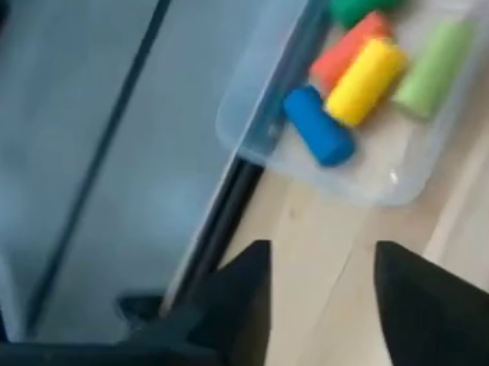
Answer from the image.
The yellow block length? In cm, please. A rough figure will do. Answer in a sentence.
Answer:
It comes to about 6 centimetres.
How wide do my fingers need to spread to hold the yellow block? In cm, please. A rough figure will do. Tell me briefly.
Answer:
Something like 3 centimetres.
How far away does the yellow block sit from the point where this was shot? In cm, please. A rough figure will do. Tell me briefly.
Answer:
31 centimetres from the camera.
